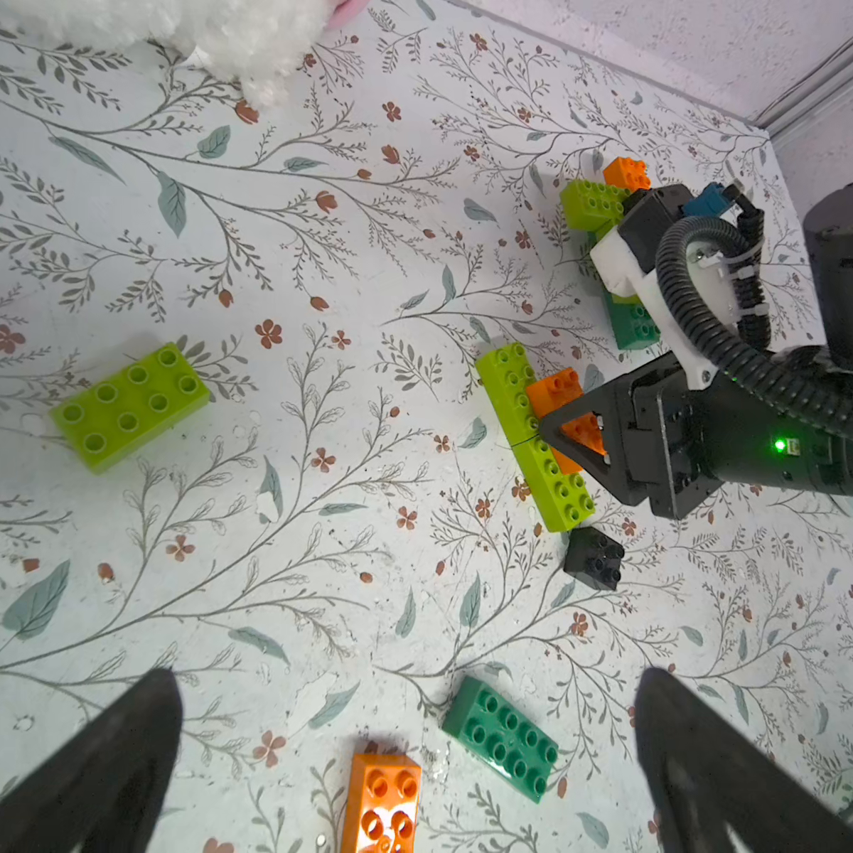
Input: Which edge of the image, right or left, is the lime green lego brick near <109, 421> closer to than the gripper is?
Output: left
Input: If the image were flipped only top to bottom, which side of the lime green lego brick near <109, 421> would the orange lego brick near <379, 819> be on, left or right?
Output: right
